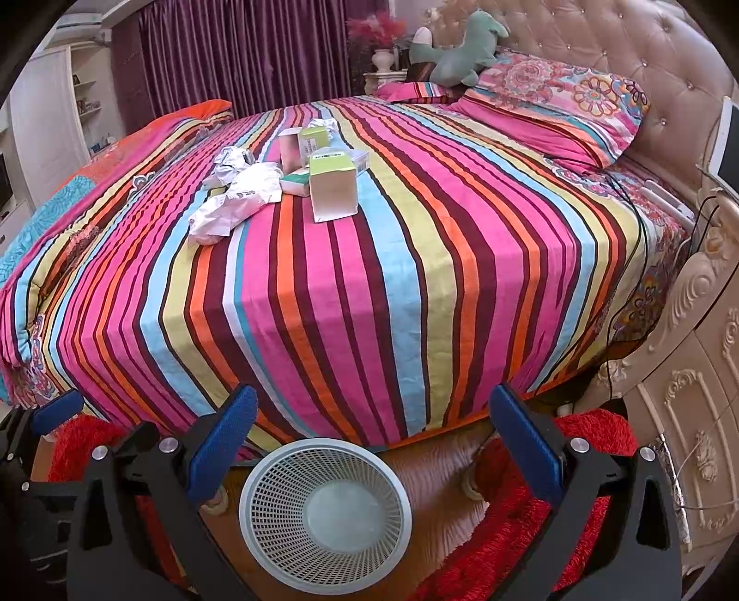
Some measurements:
Say which is nearer to the lens: the spot at column 297, row 378 or the spot at column 393, row 467. spot at column 297, row 378
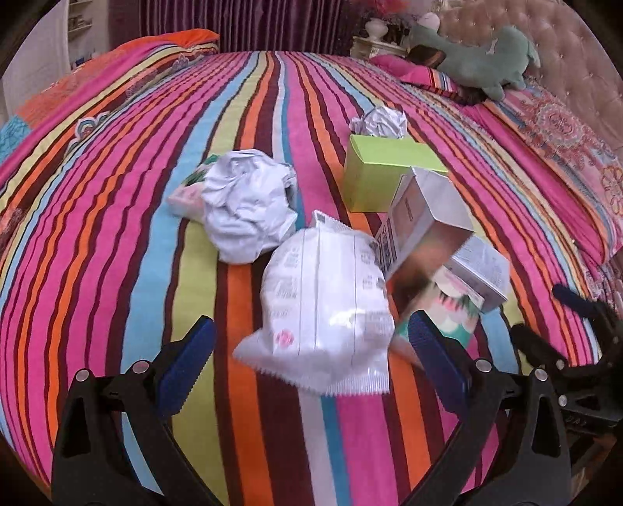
Say which is nearer to the lens: the spot at column 260, row 387 or the spot at column 145, row 143. spot at column 260, row 387
